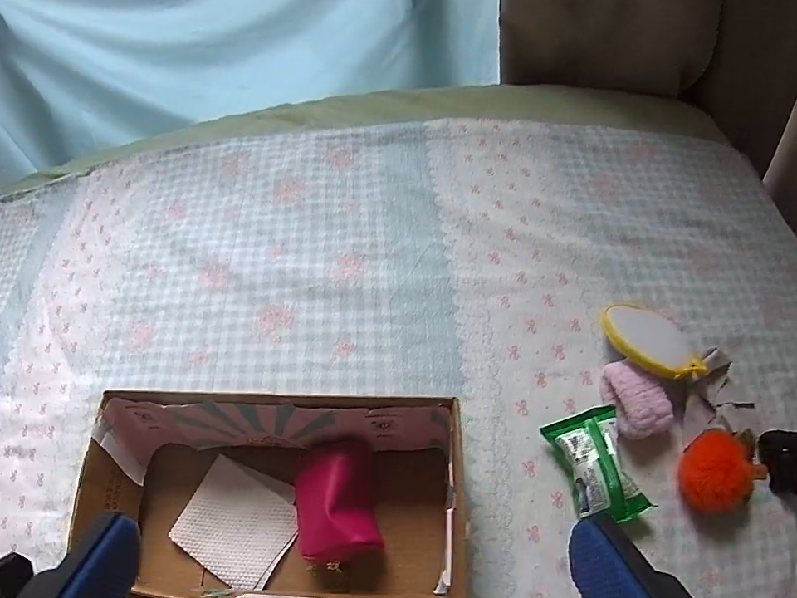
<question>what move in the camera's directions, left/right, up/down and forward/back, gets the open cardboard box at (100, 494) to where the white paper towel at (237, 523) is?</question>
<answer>Right 0.120 meters / down 0.031 meters / forward 0.042 meters.</answer>
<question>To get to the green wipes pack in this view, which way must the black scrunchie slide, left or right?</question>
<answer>Left.</answer>
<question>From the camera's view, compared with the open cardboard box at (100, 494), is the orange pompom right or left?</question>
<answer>Right.</answer>
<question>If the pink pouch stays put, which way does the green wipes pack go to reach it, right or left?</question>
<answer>Left.</answer>
